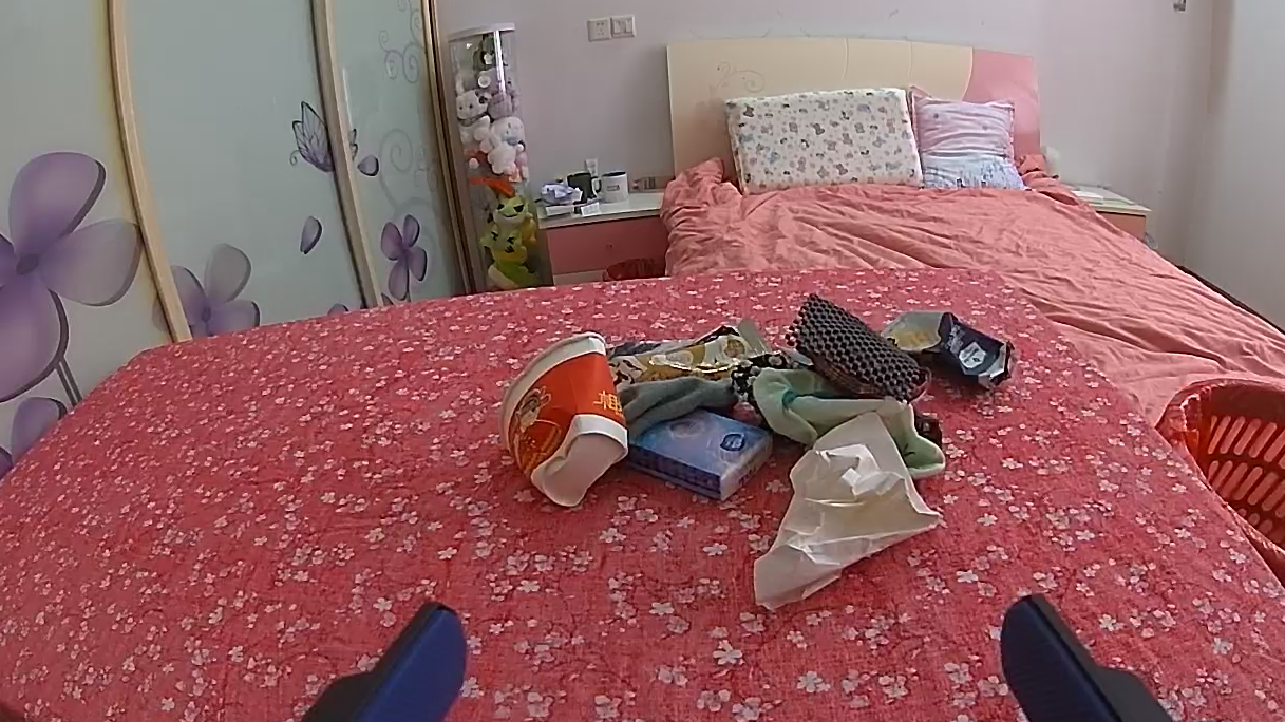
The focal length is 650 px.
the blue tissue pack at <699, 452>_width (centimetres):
7.0
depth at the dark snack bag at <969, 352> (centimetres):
44.6
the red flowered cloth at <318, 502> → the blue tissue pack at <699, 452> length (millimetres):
252
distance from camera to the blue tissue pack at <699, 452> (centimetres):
36.1
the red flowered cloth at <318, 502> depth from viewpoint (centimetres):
35.5
